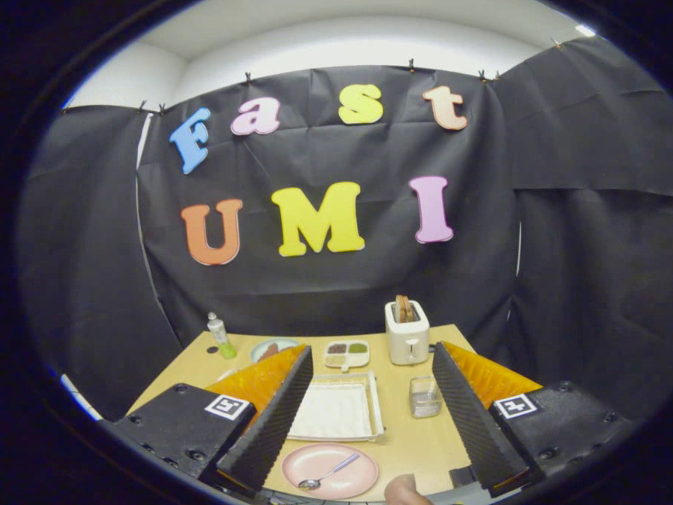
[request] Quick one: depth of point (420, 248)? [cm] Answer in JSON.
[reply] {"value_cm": 91.5}
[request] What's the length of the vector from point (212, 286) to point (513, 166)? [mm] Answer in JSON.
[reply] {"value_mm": 1505}
